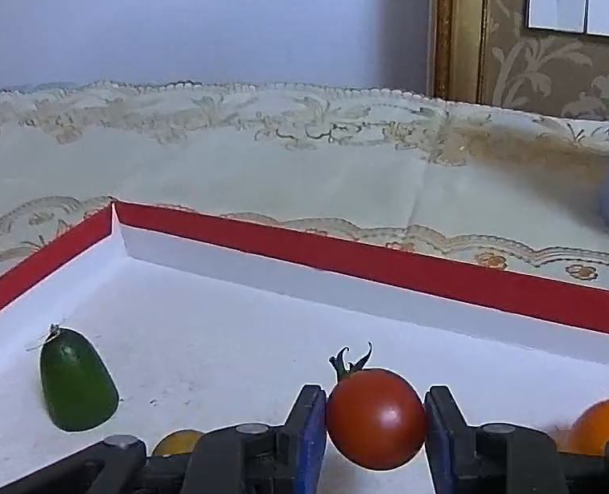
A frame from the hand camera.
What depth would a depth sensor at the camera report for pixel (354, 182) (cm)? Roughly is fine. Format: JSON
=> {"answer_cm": 42}
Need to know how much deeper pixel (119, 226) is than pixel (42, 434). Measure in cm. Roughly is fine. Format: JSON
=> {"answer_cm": 11}
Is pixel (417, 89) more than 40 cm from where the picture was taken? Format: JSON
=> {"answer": true}
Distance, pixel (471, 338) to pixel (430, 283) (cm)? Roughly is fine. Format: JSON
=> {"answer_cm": 3}
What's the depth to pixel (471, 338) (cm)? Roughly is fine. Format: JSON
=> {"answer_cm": 26}
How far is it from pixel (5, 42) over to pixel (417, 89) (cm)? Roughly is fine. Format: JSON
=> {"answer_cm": 75}
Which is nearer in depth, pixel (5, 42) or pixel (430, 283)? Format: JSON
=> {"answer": "pixel (430, 283)"}
